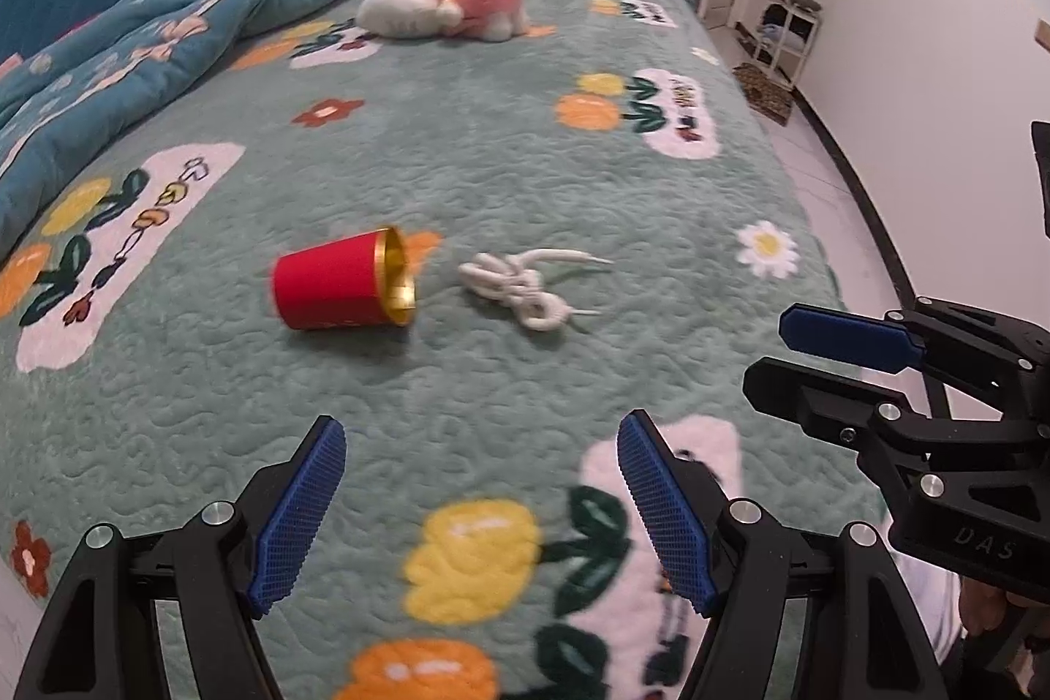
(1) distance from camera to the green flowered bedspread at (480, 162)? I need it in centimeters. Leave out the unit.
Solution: 40.9
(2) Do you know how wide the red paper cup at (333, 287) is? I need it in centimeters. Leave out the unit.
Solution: 5.3
